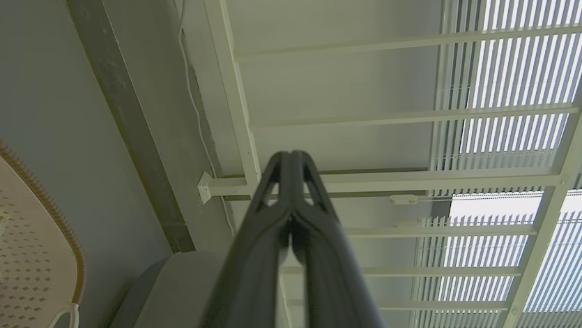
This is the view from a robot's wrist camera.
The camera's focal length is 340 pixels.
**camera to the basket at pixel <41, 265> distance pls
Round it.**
44 cm

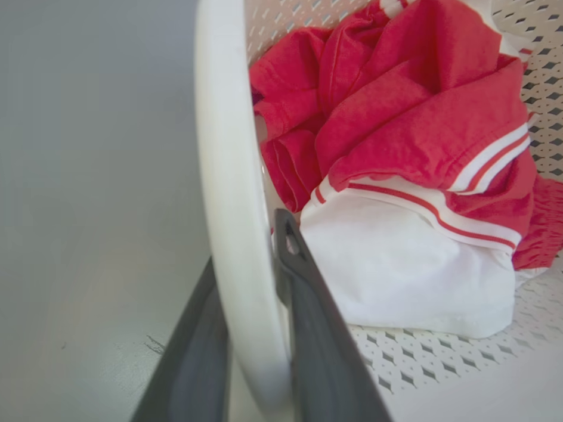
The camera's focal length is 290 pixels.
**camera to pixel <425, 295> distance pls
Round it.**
17 cm

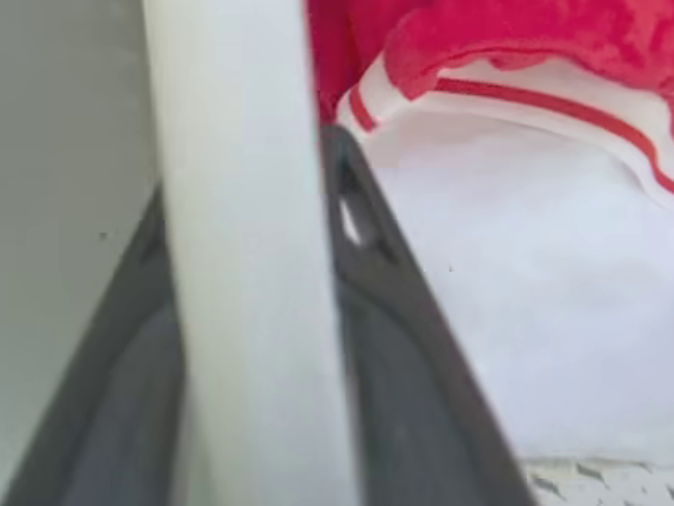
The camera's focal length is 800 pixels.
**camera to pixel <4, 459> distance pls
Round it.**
21 cm

